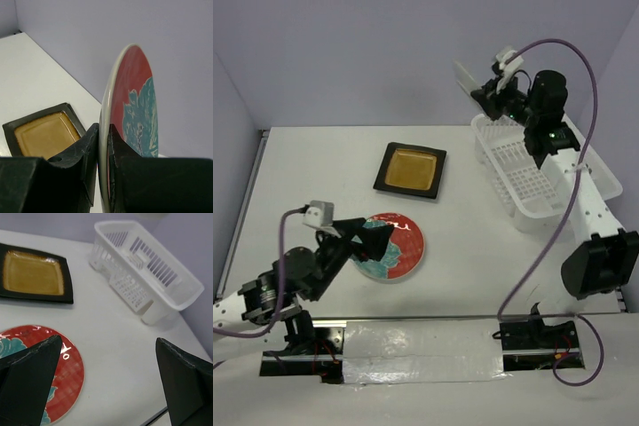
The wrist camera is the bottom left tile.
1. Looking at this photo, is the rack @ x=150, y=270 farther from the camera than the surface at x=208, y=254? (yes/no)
Yes.
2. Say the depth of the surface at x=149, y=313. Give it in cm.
58.2 cm.
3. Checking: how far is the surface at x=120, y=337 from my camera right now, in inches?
21.3 in.
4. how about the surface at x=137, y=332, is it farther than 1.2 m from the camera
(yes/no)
No.
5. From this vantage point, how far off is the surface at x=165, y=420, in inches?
17.2 in.
